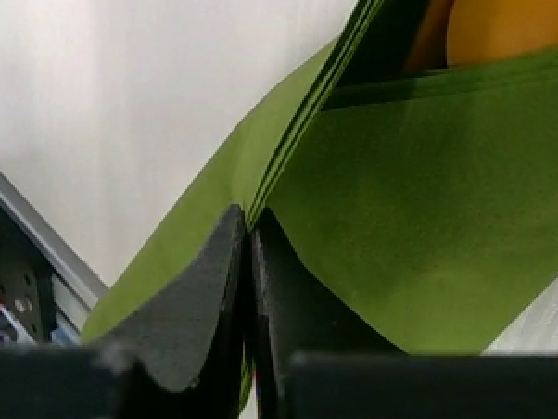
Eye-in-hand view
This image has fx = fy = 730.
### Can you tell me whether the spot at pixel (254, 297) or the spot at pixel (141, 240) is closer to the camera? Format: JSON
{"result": "spot at pixel (254, 297)"}

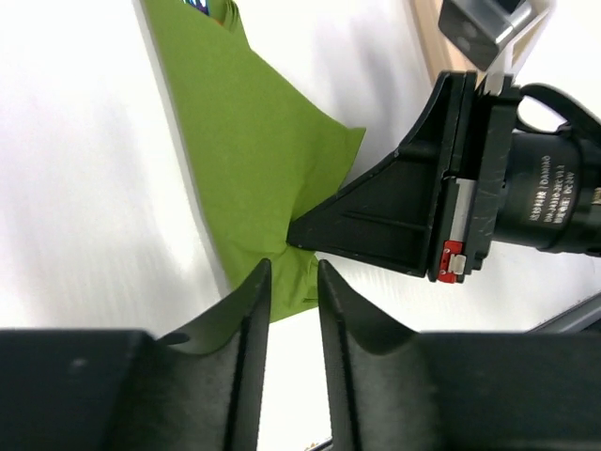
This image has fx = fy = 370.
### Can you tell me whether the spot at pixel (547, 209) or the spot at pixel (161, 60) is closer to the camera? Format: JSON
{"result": "spot at pixel (547, 209)"}

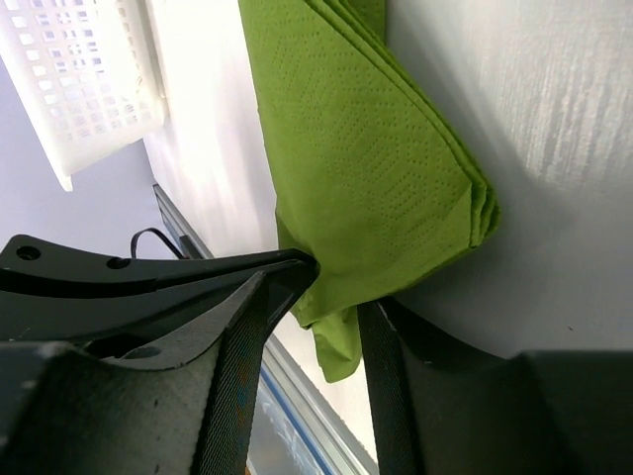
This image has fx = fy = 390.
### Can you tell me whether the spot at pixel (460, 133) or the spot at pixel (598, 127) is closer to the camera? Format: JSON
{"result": "spot at pixel (598, 127)"}

